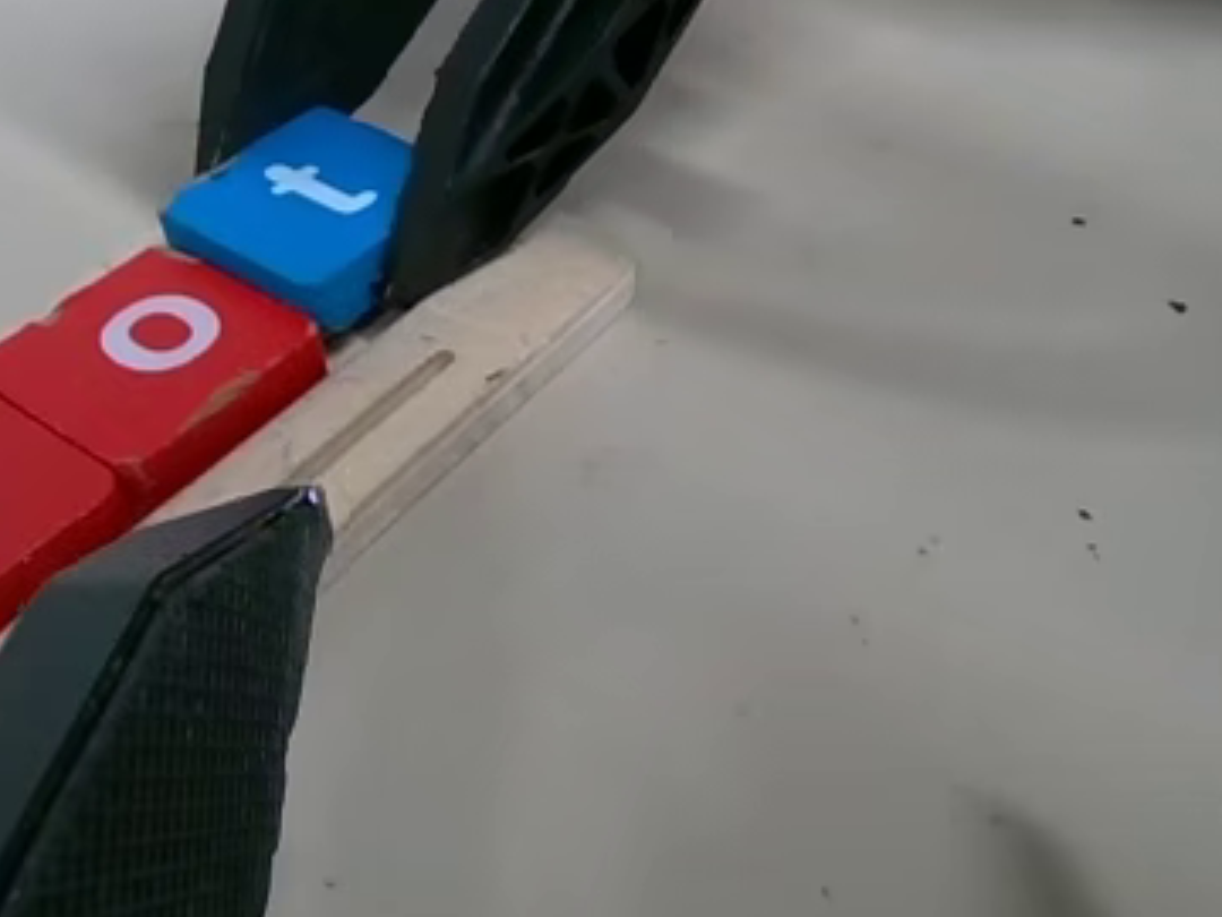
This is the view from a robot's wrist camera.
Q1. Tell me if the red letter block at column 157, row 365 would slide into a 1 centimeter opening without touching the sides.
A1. no

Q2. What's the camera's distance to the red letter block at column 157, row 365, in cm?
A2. 16.1

